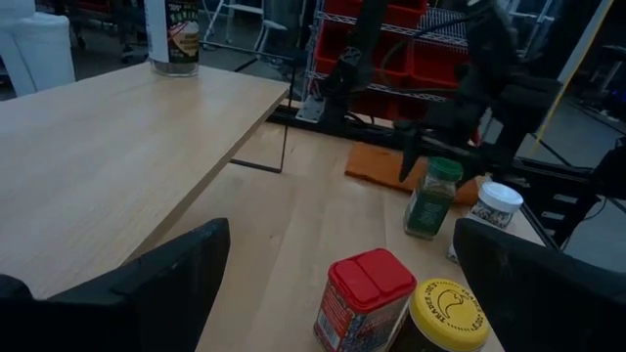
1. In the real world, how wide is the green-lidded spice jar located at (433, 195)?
4.8 cm
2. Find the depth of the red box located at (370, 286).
24.0 cm
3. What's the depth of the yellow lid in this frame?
19.9 cm
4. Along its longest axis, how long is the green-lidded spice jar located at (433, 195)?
11.2 cm
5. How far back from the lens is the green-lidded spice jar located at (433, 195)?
39.8 cm
